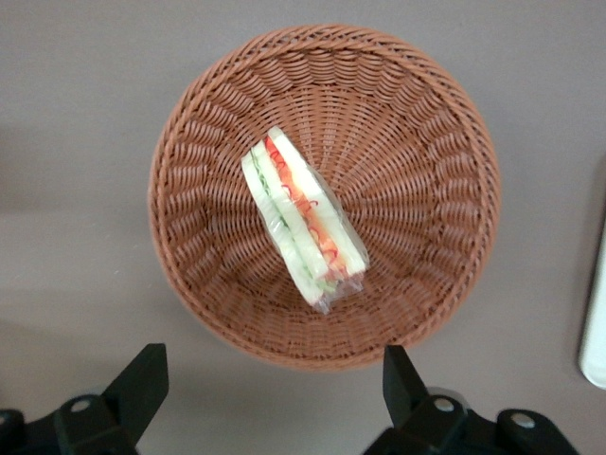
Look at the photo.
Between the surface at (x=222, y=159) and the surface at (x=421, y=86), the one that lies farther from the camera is the surface at (x=222, y=159).
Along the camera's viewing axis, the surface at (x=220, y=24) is 32.1 centimetres out.
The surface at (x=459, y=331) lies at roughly 39.3 centimetres from the camera.
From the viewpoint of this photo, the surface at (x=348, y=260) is 24.4 centimetres away.
